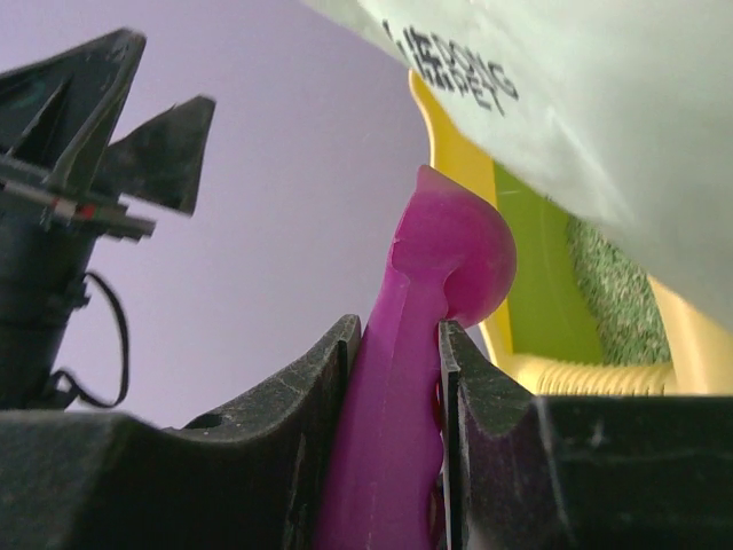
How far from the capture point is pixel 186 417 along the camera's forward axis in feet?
2.252

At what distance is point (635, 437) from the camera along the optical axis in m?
0.032

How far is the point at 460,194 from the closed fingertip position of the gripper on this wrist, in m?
0.069

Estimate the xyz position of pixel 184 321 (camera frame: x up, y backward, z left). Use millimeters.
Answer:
(-61, -681, 236)

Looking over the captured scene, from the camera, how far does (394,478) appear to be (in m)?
0.098

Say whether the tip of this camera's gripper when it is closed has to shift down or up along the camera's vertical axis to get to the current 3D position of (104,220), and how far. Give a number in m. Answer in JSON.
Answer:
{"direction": "up", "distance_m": 0.046}

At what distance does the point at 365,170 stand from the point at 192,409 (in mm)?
396

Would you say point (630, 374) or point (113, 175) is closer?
point (630, 374)

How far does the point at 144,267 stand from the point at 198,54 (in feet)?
0.934

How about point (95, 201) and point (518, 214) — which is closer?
point (95, 201)

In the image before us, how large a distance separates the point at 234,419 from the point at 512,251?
0.137m

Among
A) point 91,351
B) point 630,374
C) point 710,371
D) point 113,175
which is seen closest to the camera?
point 710,371

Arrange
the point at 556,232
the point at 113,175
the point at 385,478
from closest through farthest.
the point at 385,478 < the point at 113,175 < the point at 556,232

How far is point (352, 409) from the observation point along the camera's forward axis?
0.374 ft

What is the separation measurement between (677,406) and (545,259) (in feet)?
1.360

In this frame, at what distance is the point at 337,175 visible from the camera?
2.255 feet

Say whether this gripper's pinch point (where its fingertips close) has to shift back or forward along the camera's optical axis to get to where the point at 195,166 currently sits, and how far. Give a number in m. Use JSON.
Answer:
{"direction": "forward", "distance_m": 0.192}

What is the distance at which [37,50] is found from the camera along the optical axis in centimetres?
65.5

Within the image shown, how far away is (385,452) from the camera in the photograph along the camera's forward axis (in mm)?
102

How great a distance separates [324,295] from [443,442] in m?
0.592

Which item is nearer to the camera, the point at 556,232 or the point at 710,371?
the point at 710,371

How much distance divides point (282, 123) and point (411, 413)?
0.625 m

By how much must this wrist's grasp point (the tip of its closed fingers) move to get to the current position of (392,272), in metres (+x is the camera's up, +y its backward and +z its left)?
(0.019, -0.016, 0.002)

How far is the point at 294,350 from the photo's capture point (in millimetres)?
694

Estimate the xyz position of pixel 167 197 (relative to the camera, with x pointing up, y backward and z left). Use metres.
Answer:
(0.051, -0.342, 0.129)

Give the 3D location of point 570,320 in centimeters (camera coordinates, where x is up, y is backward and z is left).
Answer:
(-3.9, -40.6, -17.4)

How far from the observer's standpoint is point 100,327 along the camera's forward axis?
67.6 cm
